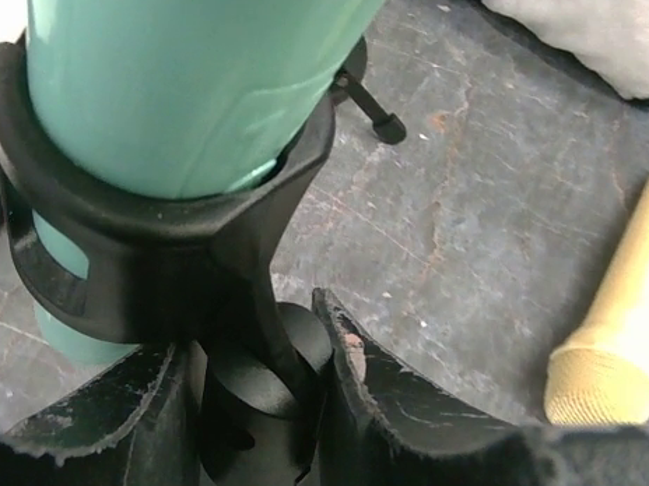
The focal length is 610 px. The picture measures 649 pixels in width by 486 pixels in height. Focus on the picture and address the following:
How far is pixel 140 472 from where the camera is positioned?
6.4 cm

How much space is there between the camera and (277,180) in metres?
0.082

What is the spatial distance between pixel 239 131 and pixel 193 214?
0.043 ft

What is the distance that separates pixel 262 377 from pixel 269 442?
0.013 meters

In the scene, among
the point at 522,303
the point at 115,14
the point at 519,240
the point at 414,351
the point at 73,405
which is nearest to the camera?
the point at 115,14

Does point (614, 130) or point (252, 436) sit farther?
point (614, 130)

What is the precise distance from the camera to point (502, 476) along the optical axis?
0.131 feet

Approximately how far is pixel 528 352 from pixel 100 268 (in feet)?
0.977

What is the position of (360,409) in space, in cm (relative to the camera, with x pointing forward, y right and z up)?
(8.1, 0.4, -2.2)

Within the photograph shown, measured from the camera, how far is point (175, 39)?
0.060m

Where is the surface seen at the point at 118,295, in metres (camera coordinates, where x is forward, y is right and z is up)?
(0.087, -0.030, -0.008)

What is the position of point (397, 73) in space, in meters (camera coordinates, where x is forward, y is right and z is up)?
(0.425, 0.050, 0.118)

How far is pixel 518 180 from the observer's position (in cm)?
40.5

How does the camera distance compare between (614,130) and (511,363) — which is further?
(614,130)

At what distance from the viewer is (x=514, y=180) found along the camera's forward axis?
0.404 meters

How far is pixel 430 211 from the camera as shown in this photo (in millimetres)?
370

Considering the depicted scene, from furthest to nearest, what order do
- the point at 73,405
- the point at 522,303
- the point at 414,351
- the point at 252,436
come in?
the point at 522,303 → the point at 414,351 → the point at 252,436 → the point at 73,405

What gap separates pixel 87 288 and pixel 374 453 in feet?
0.161

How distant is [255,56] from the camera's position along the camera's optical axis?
6.2 centimetres

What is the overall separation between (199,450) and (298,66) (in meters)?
0.086

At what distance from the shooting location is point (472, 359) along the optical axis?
32.6 centimetres

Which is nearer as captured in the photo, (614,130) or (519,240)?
(519,240)
